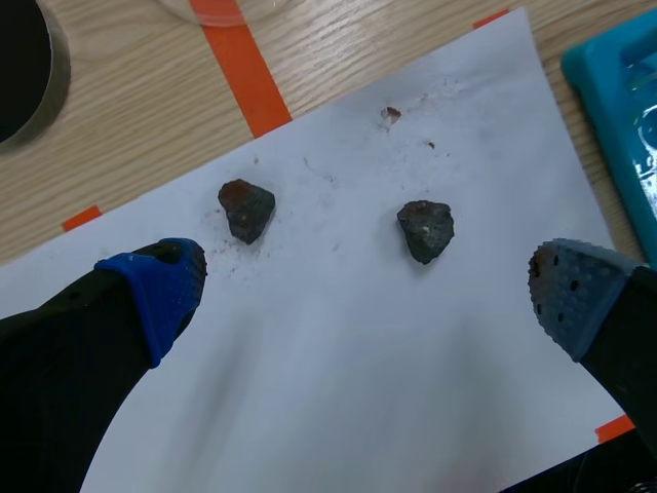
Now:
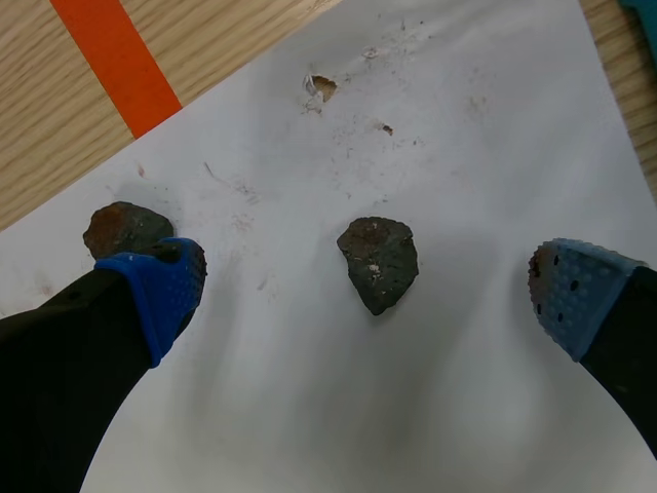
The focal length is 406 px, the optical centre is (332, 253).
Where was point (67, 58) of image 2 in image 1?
[213, 81]
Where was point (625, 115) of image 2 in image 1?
[575, 147]
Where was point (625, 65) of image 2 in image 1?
[573, 117]
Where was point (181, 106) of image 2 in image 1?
[291, 119]
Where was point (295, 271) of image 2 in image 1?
[361, 239]
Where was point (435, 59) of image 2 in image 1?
[463, 103]
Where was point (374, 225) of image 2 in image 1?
[423, 204]
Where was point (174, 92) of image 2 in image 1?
[287, 109]
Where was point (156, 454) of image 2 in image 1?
[228, 394]
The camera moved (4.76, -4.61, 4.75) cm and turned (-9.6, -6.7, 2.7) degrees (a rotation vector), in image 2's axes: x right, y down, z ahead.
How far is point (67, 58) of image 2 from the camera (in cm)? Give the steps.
Same point in image 1: (213, 81)
Lens distortion: small
With the camera's turn undone = (213, 81) rotated by (9.6, 6.7, -2.7) degrees = (245, 6)
Parallax in x = 245 − 67 = 178 px
Pixels from centre = 245 − 332 = -87 px
Depth = (focal length × move right − pixels from centre × move ahead) / parallax = (406 × 4.76 − (-87) × 4.75) / 178 = (1932.56 − (-413.25)) / 178 = 2345.81 / 178 = 13.2 cm
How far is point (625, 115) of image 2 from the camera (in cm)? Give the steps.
Same point in image 1: (575, 147)
Lens distortion: small
With the camera's turn undone = (575, 147) rotated by (9.6, 6.7, -2.7) degrees = (657, 42)
Parallax in y = 42 − 115 = -73 px
Pixels from centre = 42 − 253 = -211 px
Depth = (focal length × move down − pixels from centre × move ahead) / parallax = (406 × (-4.61) − (-211) × 4.75) / (-73) = (-1871.66 − (-1002.25)) / (-73) = -869.41 / (-73) = 11.9 cm
